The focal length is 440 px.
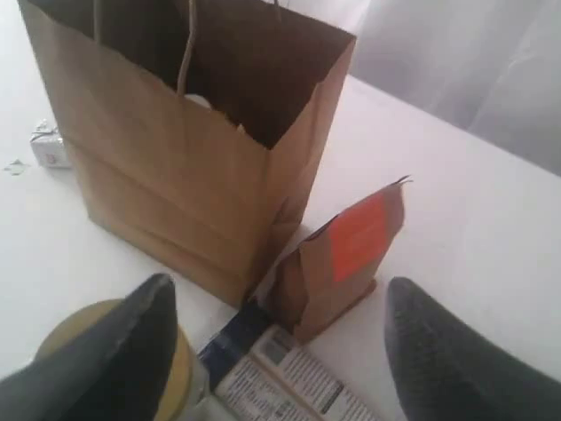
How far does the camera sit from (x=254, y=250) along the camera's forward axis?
36.7 cm

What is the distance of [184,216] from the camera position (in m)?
0.375

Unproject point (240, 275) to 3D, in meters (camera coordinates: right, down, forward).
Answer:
(-0.037, 0.061, 0.410)

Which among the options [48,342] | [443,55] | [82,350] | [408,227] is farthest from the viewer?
[443,55]

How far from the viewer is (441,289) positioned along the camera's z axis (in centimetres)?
52.7

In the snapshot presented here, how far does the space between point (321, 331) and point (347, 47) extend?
0.967ft

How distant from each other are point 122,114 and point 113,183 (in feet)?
0.359

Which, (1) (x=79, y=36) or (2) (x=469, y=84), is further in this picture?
(2) (x=469, y=84)

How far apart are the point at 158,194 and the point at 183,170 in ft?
0.195

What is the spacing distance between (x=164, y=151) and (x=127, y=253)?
0.217 m

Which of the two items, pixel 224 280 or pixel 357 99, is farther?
pixel 357 99

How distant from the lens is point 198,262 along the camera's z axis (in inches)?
17.14

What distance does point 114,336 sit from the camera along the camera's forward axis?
85 millimetres

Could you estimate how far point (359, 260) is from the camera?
1.331ft

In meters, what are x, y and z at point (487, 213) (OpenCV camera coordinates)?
(0.286, 0.004, 0.610)

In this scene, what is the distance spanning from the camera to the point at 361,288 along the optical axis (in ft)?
1.503

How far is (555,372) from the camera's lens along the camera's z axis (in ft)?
1.596

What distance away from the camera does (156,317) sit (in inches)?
3.98

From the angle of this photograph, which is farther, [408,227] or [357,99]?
[357,99]

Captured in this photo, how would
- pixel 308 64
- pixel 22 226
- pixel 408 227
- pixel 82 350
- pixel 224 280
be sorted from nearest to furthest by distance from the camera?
pixel 82 350, pixel 308 64, pixel 224 280, pixel 22 226, pixel 408 227

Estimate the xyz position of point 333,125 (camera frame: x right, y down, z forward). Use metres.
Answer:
(0.081, -0.131, 0.669)

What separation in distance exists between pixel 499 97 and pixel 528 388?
2.552 ft

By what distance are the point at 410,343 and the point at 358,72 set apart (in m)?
0.796
